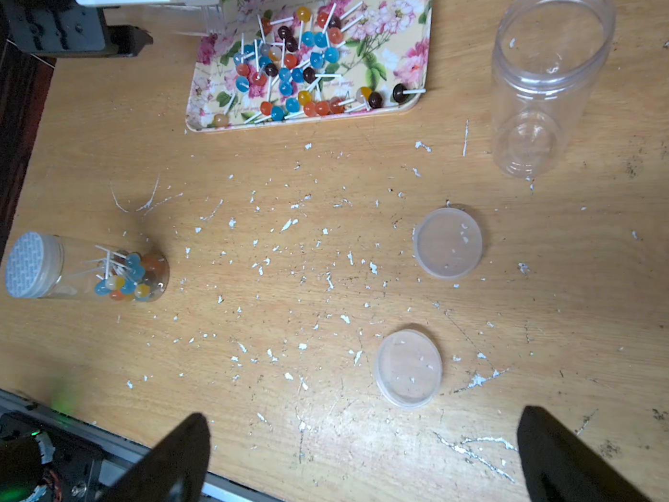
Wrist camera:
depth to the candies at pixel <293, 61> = 14.2 in
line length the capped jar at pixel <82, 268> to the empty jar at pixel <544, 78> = 15.7 in
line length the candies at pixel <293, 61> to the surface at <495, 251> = 11.3 in
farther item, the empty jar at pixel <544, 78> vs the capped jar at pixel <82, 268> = the capped jar
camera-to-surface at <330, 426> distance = 11.2 in
